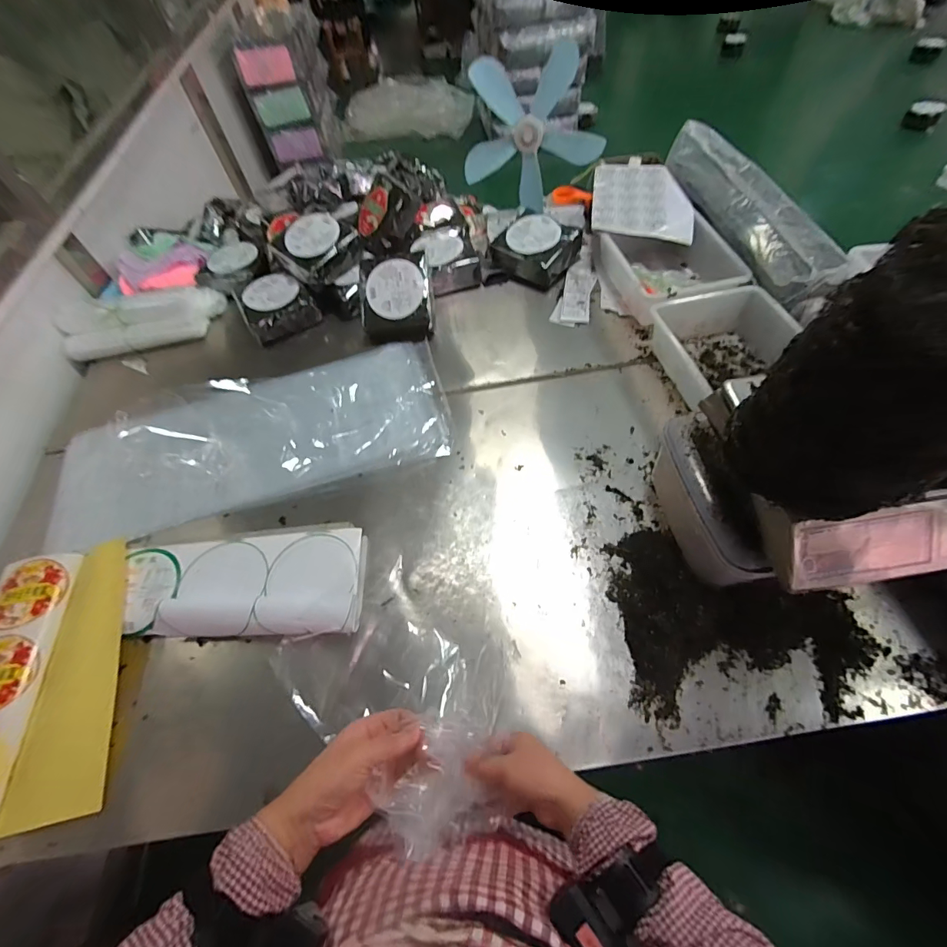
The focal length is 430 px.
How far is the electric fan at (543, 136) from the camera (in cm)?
123.2
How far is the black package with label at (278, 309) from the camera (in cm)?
123.9
